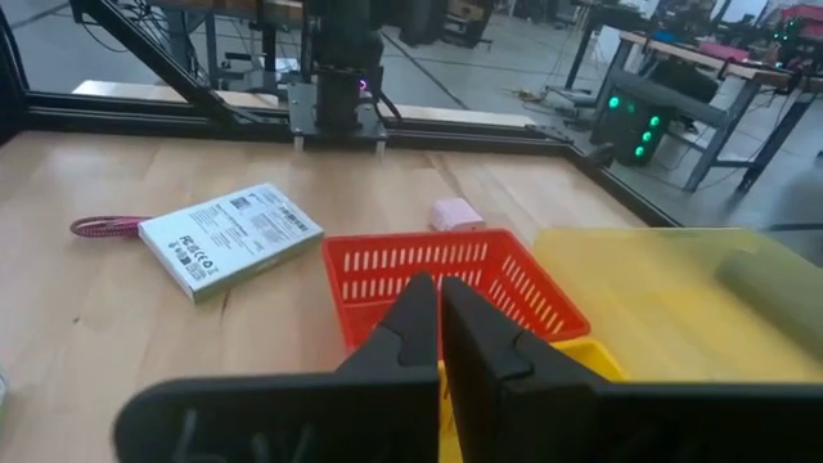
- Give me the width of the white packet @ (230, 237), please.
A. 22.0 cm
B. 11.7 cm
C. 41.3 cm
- B. 11.7 cm
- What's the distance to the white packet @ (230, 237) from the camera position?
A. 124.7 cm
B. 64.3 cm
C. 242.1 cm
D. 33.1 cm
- D. 33.1 cm
